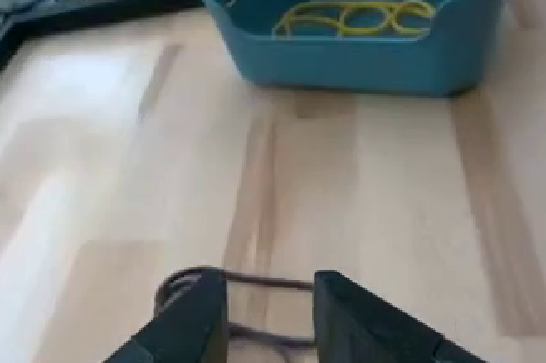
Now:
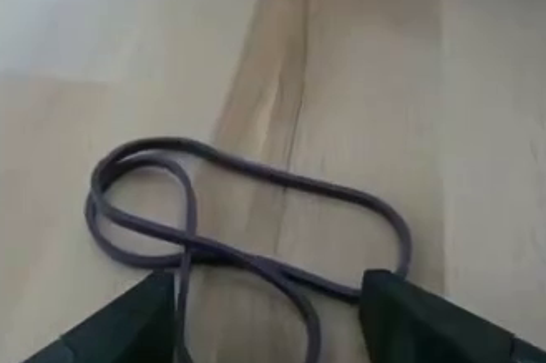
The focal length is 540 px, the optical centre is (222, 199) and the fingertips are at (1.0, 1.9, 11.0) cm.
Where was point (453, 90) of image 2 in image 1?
[366, 208]
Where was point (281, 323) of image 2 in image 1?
out of view
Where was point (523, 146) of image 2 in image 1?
[407, 235]
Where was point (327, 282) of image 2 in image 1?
[295, 338]
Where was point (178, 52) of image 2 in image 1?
[198, 213]
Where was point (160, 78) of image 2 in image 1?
[189, 232]
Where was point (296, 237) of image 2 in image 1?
[275, 317]
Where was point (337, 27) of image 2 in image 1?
[293, 178]
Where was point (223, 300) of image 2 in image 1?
[237, 357]
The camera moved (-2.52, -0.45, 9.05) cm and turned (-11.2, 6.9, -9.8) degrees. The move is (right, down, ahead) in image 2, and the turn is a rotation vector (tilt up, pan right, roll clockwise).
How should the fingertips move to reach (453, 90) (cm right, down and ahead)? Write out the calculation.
Same point in image 1: (366, 208)
Lens distortion: small
With the camera's turn undone = (366, 208) rotated by (11.2, -6.9, 9.8) degrees = (305, 122)
Parallax in x = 305 - 453 = -148 px
Pixels from centre = 305 - 222 = 83 px
Depth = (focal length · move right - pixels from centre · move ahead) / parallax = (540 · (-2.52) - 83 · 9.05) / (-148) = (-1360.8 - 751.15) / (-148) = -2111.95 / (-148) = 14.3 cm
Right of the camera = (x - centre x) · depth / focal length = (453 - 222) · 14.3 / 540 = 6.1 cm
Down from the camera = (y - centre y) · depth / focal length = (90 - 199) · 14.3 / 540 = -2.9 cm
Offset = (right, down, depth) - fingertips = (6.1, -2.9, 14.3) - (1.0, 1.9, 11.0) = (5.1, -4.8, 3.3) cm
If I closed now, would that point be between the fingertips? no
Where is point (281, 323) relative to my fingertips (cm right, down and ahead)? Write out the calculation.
Same point in image 1: out of view, so can't triangulate
Estimated depth ≈ 10.9 cm
Right of the camera = (x - centre x) · depth / focal length = (281 - 222) · 10.9 / 540 = 1.2 cm
Down from the camera = (y - centre y) · depth / focal length = (323 - 199) · 10.9 / 540 = 2.5 cm
Offset = (right, down, depth) - fingertips = (1.2, 2.5, 10.9) - (1.0, 1.9, 11.0) = (0.2, 0.6, -0.1) cm
If I closed now, would that point be between the fingertips? yes
